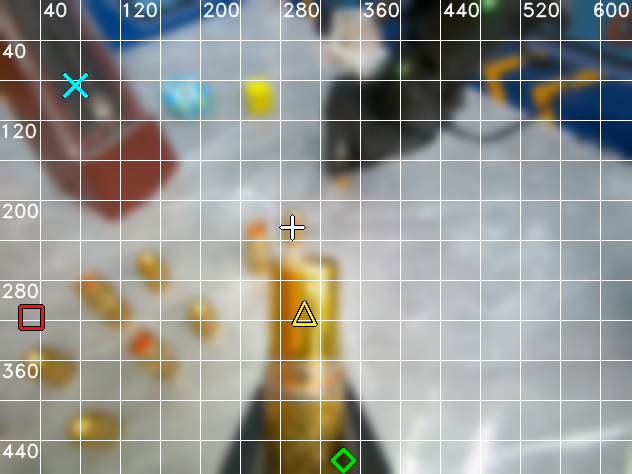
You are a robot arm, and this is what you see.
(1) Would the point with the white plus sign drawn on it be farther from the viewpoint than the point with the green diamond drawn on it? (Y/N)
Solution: Y
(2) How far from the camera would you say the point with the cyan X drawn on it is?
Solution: approximately 22.6 centimeters
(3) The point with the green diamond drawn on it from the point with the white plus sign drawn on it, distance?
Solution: approximately 22.5 centimeters
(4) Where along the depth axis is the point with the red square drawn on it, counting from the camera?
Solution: approximately 24.1 centimeters
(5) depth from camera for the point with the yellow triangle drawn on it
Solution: approximately 6.4 centimeters
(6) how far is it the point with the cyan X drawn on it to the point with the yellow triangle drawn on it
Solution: approximately 27.4 centimeters
